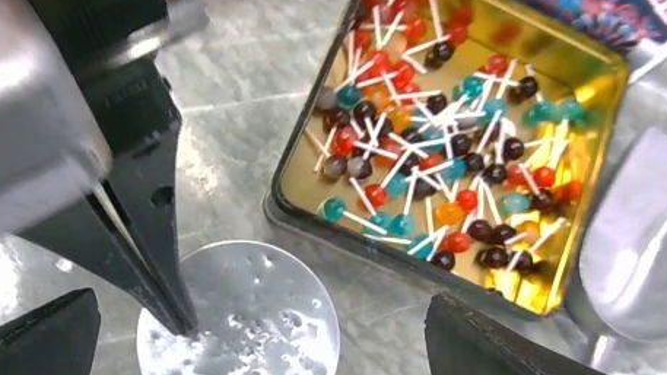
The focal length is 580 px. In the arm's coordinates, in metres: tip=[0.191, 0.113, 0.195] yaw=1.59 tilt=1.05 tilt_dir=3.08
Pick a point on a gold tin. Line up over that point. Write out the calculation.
Gold tin: at (574, 66)
Where the gripper would land: (237, 316)
Offset right in the picture ≈ 0.215 m
Offset up in the picture ≈ 0.160 m
Picture right, in the arm's axes = (cos(yaw), sin(yaw)) = (cos(1.59), sin(1.59)) = (-0.019, 1.000)
Picture up, in the arm's axes = (-sin(yaw), cos(yaw)) = (-1.000, -0.019)
Move = offset right * picture right + offset up * picture up = 0.215 * (-0.019, 1.000) + 0.160 * (-1.000, -0.019) = (-0.164, 0.212) m
New position = tip + move = (0.191, 0.113) + (-0.164, 0.212) = (0.027, 0.325) m
Length of the move = sqrt((-0.164)^2 + 0.212^2) = 0.268 m
Lined up before moving (within 0.02 m)? 0.268 >= 0.02, so no
